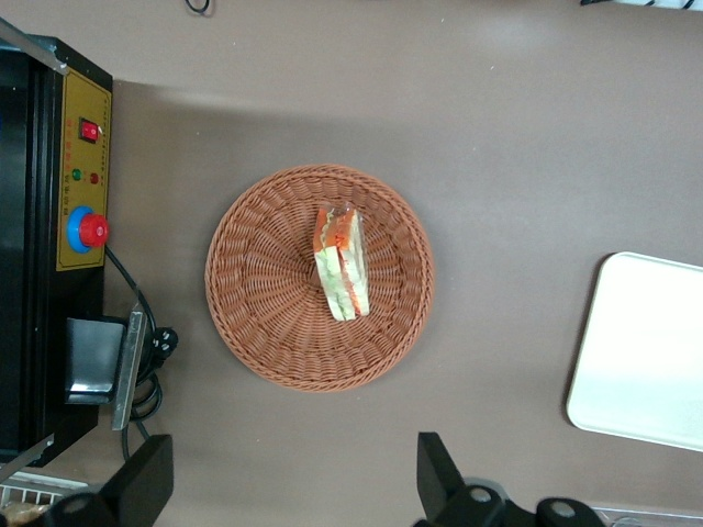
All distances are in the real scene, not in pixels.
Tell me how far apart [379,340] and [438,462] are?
45.8 centimetres

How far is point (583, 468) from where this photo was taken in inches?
24.64

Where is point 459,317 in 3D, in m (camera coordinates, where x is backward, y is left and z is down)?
(-0.605, -0.150, 0.070)

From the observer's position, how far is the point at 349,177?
0.536 m

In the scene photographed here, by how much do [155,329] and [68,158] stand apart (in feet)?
0.771

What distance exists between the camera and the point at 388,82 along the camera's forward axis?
1.902ft

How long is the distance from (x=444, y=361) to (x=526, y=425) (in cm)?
15.6

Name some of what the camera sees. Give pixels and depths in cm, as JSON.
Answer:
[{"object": "cream tray", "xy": [643, 351], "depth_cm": 61.1}, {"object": "round reddish-brown wicker basket", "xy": [254, 275], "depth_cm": 58.1}, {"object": "sandwich", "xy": [339, 264], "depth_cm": 48.4}]

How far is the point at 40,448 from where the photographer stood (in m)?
0.473

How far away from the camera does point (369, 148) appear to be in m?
0.585

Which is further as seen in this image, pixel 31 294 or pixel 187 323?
pixel 187 323

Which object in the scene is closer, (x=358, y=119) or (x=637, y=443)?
(x=358, y=119)

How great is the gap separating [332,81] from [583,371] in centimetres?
54.2

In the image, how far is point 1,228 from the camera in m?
0.441

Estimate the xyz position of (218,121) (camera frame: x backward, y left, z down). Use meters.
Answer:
(-0.577, 0.185, -0.201)

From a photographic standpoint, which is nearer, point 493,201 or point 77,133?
point 77,133

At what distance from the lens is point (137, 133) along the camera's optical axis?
0.575 m

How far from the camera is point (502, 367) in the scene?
0.612m
